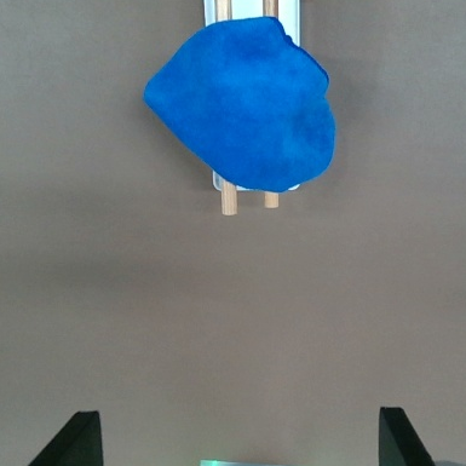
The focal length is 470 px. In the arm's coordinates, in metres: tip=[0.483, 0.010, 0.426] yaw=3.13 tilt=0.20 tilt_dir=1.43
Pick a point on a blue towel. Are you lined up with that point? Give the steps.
Blue towel: pixel (240, 92)
Spot straight below the gripper: (270, 210)
Offset right in the image ≈ -0.023 m
Offset up in the image ≈ 0.115 m
Image right, in the arm's axes = (cos(yaw), sin(yaw)) = (cos(3.13), sin(3.13)) = (-1.000, 0.012)
Image up, in the arm's axes = (-sin(yaw), cos(yaw)) = (-0.012, -1.000)
Move = offset right × image right + offset up × image up = -0.023 × (-1.000, 0.012) + 0.115 × (-0.012, -1.000) = (0.022, -0.115) m
Target = tip + move = (0.483, 0.010) + (0.022, -0.115) = (0.505, -0.105) m
Distance to move = √(0.022² + (-0.115)²) = 0.117 m
Lined up (within 0.02 m)? 0.117 ≥ 0.02, so no
